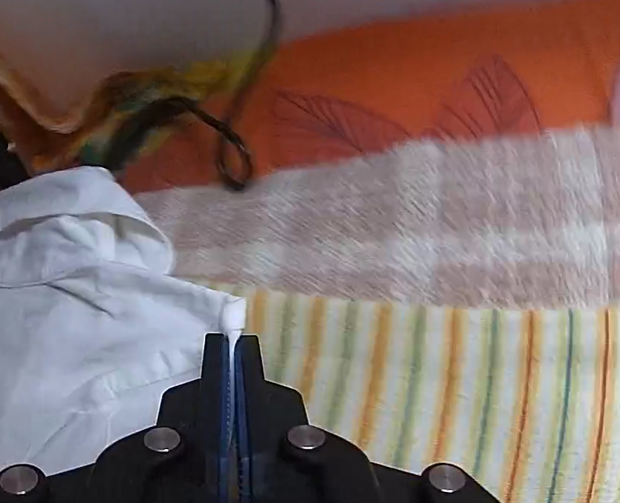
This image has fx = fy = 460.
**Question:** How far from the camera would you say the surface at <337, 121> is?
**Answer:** Approximately 0.165 metres.

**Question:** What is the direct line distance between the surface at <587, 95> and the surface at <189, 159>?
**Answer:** Approximately 0.162 metres.

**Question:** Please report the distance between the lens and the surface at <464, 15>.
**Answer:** The surface at <464, 15> sits about 0.167 metres away.

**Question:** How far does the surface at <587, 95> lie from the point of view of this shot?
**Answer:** Roughly 0.127 metres from the viewpoint.

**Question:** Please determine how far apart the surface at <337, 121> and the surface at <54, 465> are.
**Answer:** Best guess: 0.165 metres.

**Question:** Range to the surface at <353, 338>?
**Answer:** It's about 0.123 metres away.

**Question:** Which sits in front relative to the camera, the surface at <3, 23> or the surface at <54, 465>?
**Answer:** The closer one is the surface at <54, 465>.

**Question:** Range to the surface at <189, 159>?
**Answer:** 0.190 metres.

